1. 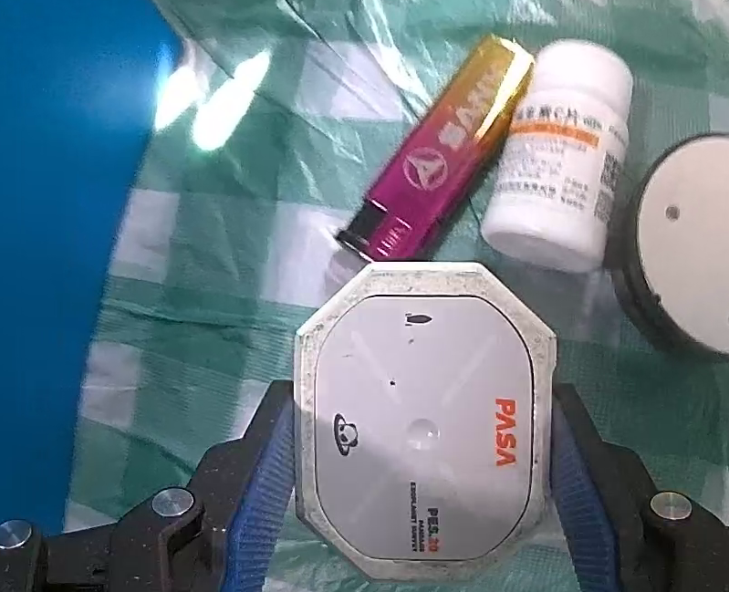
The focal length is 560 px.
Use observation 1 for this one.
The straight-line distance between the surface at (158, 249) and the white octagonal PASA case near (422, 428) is 105 mm.
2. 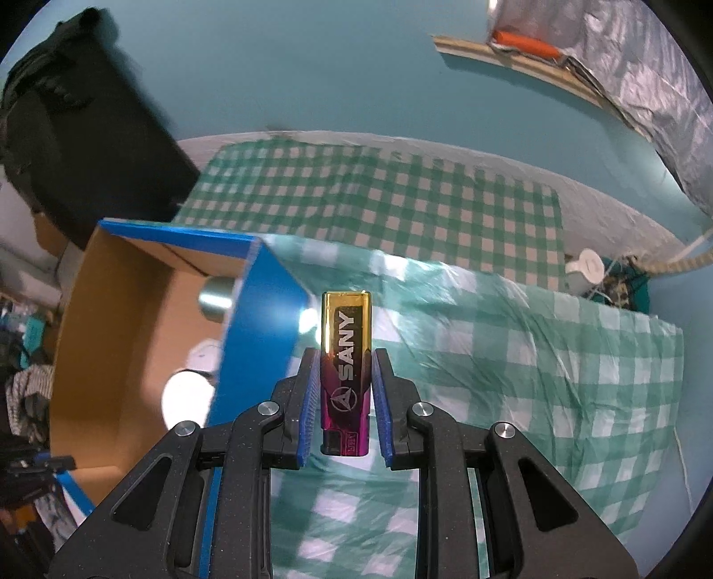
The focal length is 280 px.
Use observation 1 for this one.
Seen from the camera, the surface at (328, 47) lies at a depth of 171 mm.
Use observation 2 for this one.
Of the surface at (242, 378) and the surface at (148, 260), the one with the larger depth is the surface at (148, 260).
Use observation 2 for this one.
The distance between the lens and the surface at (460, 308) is 223 mm.
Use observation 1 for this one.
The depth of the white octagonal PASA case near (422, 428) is 111 mm.
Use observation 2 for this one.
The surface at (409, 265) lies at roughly 244 mm from the camera.
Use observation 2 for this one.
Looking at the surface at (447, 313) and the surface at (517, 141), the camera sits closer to the surface at (447, 313).
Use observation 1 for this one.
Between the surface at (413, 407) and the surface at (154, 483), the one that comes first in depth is the surface at (413, 407).
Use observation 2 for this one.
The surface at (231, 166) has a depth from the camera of 810 mm.
